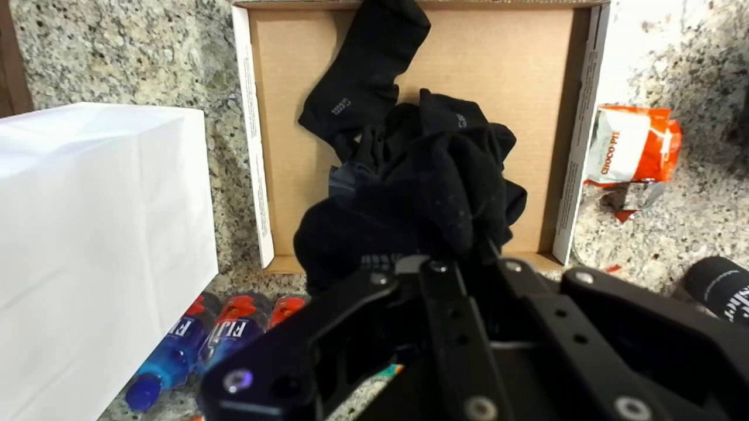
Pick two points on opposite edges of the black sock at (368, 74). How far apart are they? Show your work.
Real size ≈ 8.2 cm
Opposite edges: (336, 56), (398, 92)
Size in pixels = √((398 - 336)² + (92 - 56)²) = 72 px
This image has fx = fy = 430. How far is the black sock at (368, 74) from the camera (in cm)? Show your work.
Distance = focal length × real size / size in pixels = 430 × 8.2 / 72 = 49.0 cm
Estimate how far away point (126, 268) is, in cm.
39.6
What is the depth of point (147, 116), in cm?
46.3
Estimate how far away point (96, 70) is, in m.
0.51
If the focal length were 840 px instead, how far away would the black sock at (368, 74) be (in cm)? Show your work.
Distance = focal length × real size / size in pixels = 840 × 8.2 / 72 = 95.7 cm
